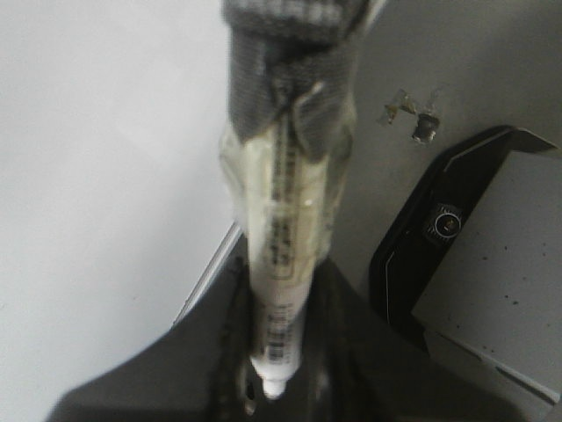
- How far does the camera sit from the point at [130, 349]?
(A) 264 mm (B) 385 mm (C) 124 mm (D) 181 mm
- (B) 385 mm
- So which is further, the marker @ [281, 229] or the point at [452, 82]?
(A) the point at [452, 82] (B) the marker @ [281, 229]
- (A) the point at [452, 82]
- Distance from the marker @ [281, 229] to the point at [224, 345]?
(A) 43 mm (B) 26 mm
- (B) 26 mm
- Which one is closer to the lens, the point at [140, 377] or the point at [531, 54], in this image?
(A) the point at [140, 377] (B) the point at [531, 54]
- (A) the point at [140, 377]
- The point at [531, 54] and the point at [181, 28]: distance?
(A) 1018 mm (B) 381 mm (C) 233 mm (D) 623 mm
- (A) 1018 mm
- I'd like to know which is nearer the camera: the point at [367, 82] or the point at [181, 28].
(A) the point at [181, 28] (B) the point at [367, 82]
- (A) the point at [181, 28]
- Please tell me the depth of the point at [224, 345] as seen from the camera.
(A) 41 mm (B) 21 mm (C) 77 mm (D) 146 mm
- (C) 77 mm
